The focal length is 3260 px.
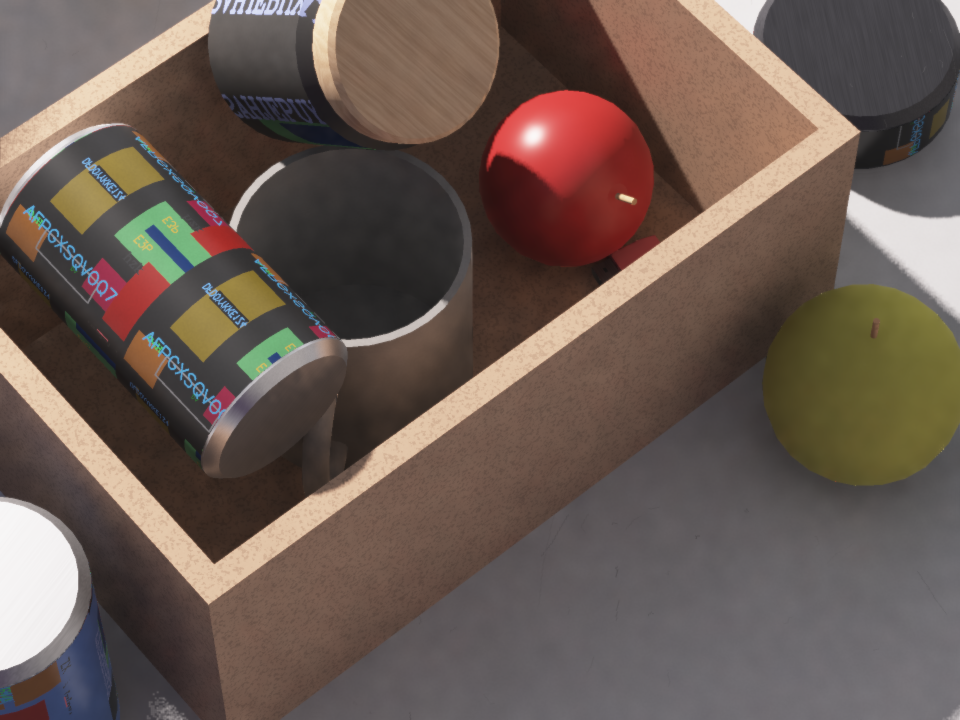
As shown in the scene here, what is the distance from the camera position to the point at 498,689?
1.203 metres

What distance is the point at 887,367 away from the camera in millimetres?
1195

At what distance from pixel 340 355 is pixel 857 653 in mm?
234

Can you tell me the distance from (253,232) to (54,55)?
0.608 ft

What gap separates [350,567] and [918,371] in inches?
8.82

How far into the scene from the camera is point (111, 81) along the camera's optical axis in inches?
47.26

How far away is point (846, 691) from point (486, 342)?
0.200 meters

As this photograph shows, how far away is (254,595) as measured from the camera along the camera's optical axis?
110.7 cm

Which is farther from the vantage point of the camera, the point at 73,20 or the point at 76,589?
the point at 73,20

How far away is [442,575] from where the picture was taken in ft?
3.963

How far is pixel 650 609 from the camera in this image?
48.05 inches

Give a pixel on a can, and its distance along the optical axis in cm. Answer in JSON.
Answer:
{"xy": [872, 66], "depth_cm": 130.9}

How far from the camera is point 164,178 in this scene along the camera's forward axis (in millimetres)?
1142

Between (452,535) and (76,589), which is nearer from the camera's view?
(76,589)

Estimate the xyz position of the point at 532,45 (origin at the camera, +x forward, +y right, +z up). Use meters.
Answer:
(1.346, 0.022, 0.130)

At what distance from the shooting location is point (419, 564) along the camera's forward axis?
46.69 inches

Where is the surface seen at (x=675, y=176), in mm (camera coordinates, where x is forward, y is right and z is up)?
(1309, 79, 74)

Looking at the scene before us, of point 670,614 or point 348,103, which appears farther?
point 670,614
